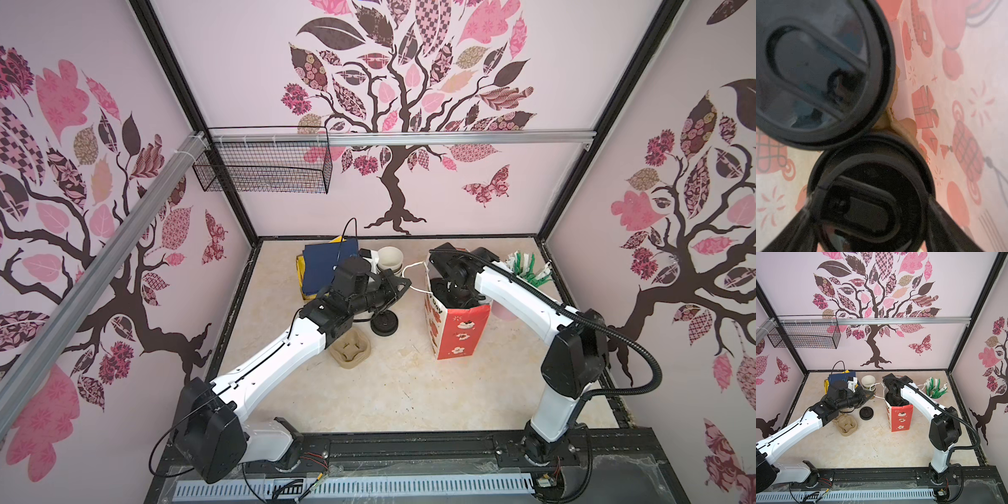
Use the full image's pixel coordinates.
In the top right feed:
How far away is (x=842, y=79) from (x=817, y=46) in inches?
0.64

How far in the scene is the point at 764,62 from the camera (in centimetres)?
5.7

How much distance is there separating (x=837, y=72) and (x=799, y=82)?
0.059 feet

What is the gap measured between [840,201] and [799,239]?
0.023 m

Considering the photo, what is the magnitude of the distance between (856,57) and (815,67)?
19 mm

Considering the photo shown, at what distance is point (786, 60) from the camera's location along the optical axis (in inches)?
2.27

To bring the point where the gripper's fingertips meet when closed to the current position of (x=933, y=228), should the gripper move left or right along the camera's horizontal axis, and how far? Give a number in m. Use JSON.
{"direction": "right", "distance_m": 0.032}

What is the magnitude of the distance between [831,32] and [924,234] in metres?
0.096

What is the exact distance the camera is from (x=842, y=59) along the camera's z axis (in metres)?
0.062

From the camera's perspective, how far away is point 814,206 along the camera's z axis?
0.236 feet

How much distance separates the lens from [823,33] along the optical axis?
0.057 meters

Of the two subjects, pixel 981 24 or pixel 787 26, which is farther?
pixel 981 24

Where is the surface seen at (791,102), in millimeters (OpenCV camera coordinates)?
(-43, -10, 63)

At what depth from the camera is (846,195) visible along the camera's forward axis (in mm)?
77

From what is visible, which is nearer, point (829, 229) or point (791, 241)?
point (791, 241)

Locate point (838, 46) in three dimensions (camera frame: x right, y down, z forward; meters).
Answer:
(-0.019, -0.033, 0.060)

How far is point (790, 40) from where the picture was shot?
0.056 m

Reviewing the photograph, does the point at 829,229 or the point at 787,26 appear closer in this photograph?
the point at 787,26

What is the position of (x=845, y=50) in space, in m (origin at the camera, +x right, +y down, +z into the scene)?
(-0.017, -0.032, 0.061)

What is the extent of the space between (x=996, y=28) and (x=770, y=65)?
0.349 feet

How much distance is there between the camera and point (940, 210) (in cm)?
7.3

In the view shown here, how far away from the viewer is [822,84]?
2.50 inches

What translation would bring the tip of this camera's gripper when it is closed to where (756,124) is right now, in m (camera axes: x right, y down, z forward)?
(-0.054, -0.047, -0.031)

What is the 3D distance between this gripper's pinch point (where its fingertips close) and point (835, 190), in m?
0.029
